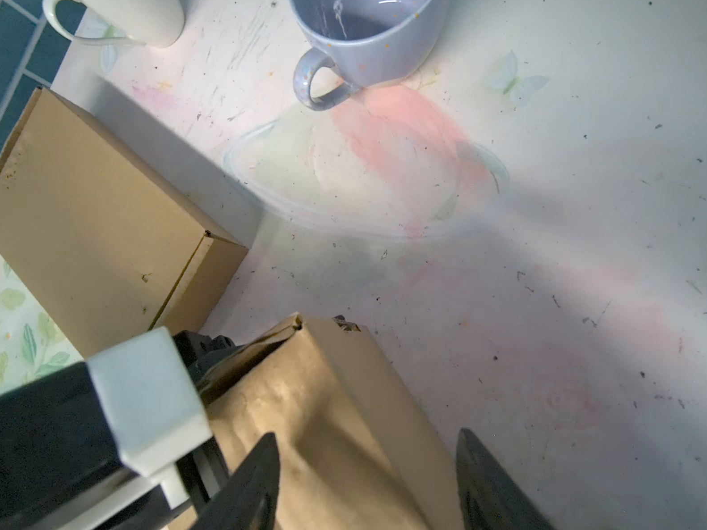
**Question:** A puck slides from the white mug horizontally toward the left border of the image. Will it go over the image's central vertical line?
**Answer:** No

**Question:** Suppose two grippers wait at opposite side edges of the image. Which one, right or left, has the longer reach to the white mug?
**Answer:** Right

